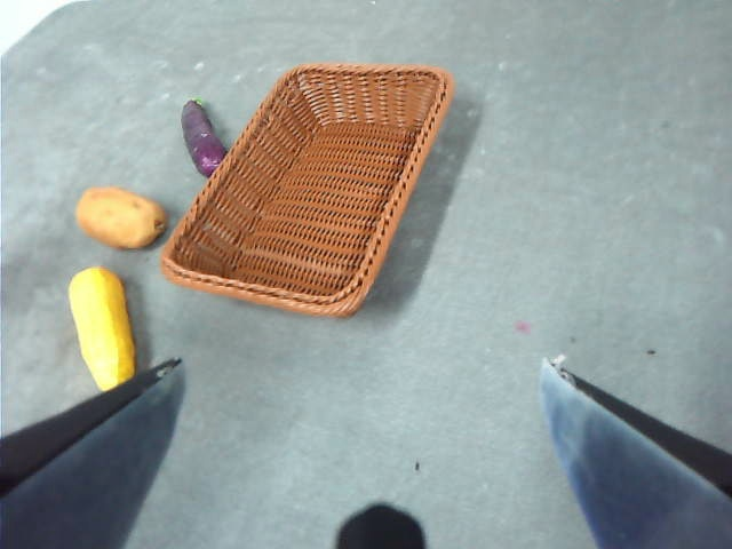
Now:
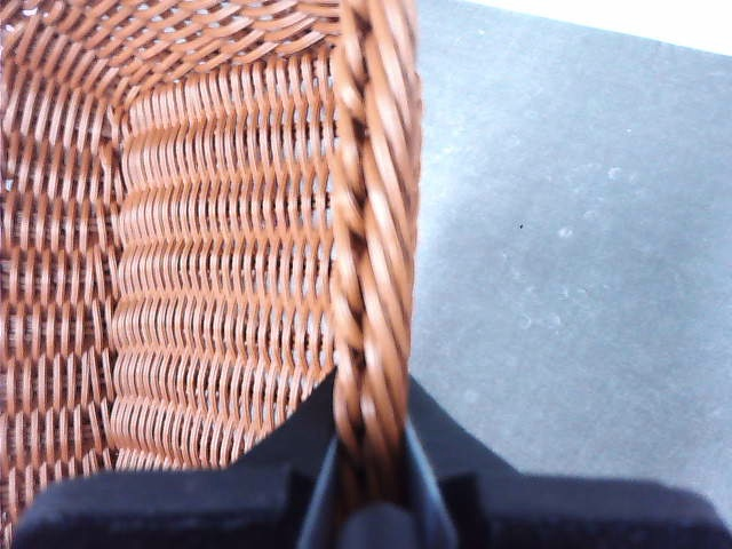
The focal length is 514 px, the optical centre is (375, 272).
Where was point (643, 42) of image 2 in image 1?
out of view
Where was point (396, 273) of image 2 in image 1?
moved
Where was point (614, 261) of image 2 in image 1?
[509, 119]
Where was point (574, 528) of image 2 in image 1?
on the gripper
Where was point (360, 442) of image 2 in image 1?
on the gripper
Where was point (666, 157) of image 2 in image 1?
[533, 44]
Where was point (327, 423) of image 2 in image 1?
on the gripper
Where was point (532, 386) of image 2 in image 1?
[459, 220]
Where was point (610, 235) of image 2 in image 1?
[501, 103]
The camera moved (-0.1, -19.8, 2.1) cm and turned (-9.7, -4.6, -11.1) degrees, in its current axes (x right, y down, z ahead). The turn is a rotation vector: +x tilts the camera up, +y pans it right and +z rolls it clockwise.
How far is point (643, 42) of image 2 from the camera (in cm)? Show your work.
In image 1: out of view, so can't triangulate
Depth by eye ≈ 57.1 cm
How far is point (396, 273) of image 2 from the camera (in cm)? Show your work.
In image 1: it moved, so can't triangulate
Depth by eye ≈ 9.2 cm
